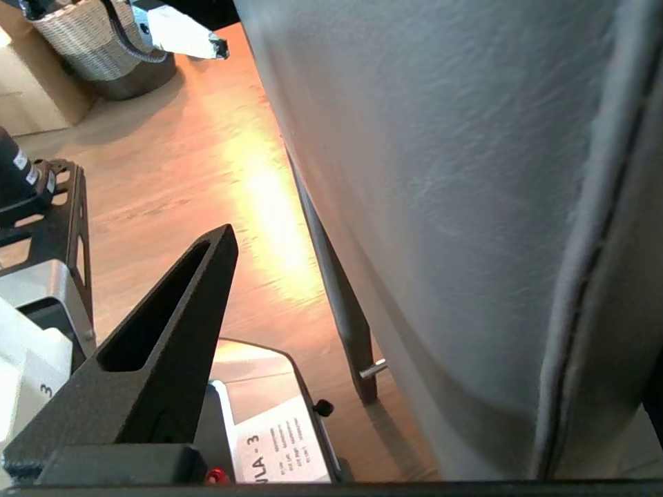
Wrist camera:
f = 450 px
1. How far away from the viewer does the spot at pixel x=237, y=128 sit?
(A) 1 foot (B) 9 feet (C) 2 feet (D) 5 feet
D
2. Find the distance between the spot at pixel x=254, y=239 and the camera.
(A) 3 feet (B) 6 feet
A
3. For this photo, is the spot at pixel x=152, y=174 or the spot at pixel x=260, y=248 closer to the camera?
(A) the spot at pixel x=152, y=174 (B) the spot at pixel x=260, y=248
B
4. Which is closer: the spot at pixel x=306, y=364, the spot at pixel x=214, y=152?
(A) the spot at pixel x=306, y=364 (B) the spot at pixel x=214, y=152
A
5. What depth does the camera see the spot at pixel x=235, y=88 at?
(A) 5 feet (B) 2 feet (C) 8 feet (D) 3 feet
A
